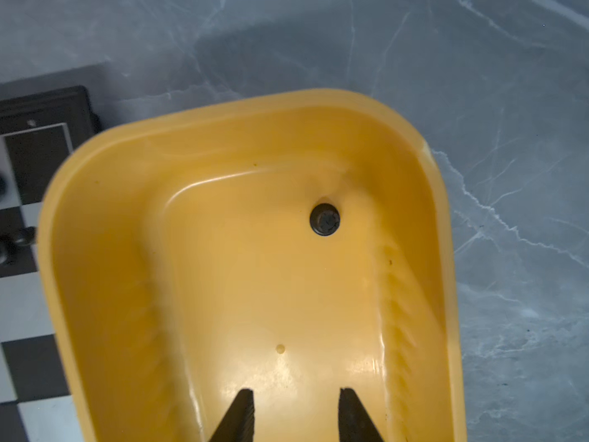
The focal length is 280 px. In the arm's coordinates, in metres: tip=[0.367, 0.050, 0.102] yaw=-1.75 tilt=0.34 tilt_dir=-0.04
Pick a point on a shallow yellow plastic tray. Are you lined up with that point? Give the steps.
Shallow yellow plastic tray: at (251, 283)
Going straight down, the gripper lands at: (298, 309)
Gap right in the picture ≈ -0.029 m
Gap up in the picture ≈ 0.016 m
Picture right, in the arm's axes = (cos(yaw), sin(yaw)) = (cos(-1.75), sin(-1.75)) = (-0.178, -0.984)
Picture up, in the arm's axes = (-sin(yaw), cos(yaw)) = (0.984, -0.178)
Move = gap right × picture right + gap up × picture up = -0.029 × (-0.178, -0.984) + 0.016 × (0.984, -0.178) = (0.021, 0.026) m
Goal = tip + move = (0.367, 0.050) + (0.021, 0.026) = (0.388, 0.076) m
Distance to move = √(0.021² + 0.026²) = 0.033 m
Lined up (within 0.02 m)? 0.033 ≥ 0.02, so no
